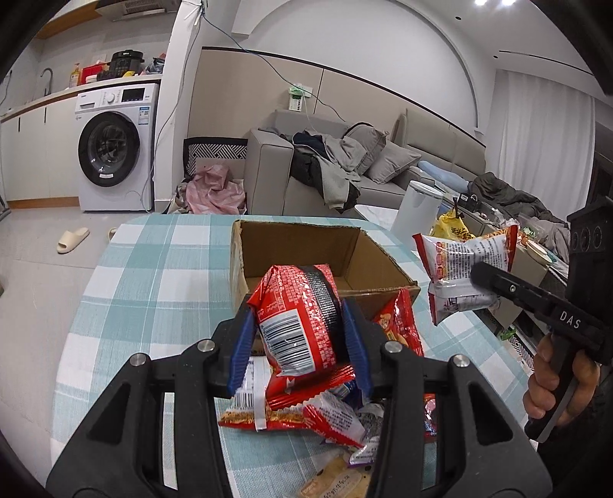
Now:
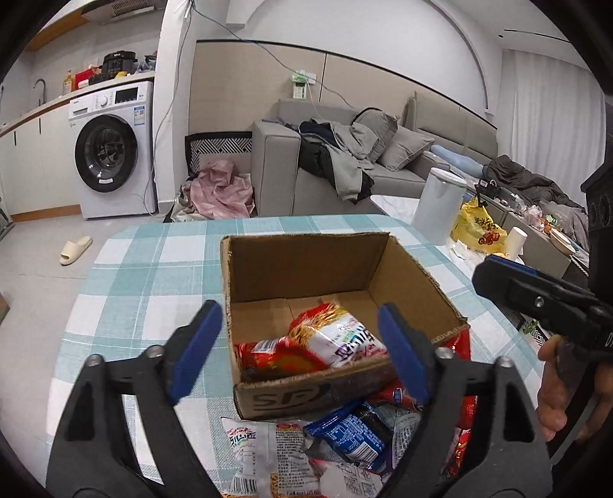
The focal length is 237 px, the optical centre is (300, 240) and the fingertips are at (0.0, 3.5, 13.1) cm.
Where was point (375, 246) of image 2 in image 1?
[349, 237]
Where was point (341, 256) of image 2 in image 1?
[319, 241]
